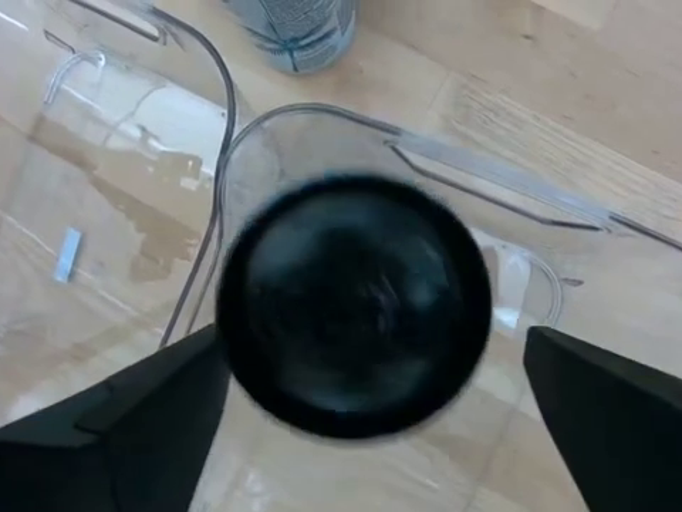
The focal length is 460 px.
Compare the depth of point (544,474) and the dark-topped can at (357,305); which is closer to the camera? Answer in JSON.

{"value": "dark-topped can at (357,305)"}

